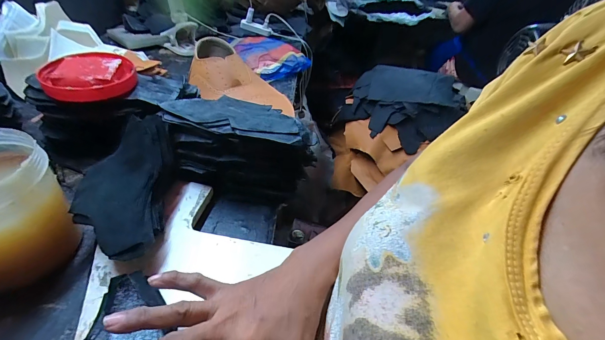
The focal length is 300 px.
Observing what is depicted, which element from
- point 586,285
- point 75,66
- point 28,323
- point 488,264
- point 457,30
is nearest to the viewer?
point 586,285

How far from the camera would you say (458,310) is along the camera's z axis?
0.152m

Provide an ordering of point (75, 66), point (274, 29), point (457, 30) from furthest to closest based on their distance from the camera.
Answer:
point (457, 30)
point (274, 29)
point (75, 66)

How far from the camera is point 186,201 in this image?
393 millimetres

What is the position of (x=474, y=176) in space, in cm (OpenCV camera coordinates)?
(10.6, 0.4, 18.1)

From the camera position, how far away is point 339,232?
312mm

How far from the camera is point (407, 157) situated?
971mm

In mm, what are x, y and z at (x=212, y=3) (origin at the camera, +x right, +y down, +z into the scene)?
(-279, -517, 918)

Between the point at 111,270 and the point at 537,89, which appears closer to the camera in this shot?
the point at 537,89

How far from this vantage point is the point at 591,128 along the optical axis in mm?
146

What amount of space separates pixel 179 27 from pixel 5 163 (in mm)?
640

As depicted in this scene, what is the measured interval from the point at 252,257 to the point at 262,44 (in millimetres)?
646

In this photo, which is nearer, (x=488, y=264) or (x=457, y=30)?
(x=488, y=264)

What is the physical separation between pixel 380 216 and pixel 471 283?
0.242 ft

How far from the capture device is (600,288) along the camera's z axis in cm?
11.7

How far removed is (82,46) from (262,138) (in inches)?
23.96

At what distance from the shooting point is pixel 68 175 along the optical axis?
0.419 m

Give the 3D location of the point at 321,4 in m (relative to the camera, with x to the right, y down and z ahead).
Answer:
(0.079, -0.687, 1.225)

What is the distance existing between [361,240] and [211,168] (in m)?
0.252

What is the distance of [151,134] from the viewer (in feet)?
1.175

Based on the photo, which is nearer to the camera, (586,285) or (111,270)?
(586,285)

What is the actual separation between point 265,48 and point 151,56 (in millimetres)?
311

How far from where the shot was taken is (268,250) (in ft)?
1.123
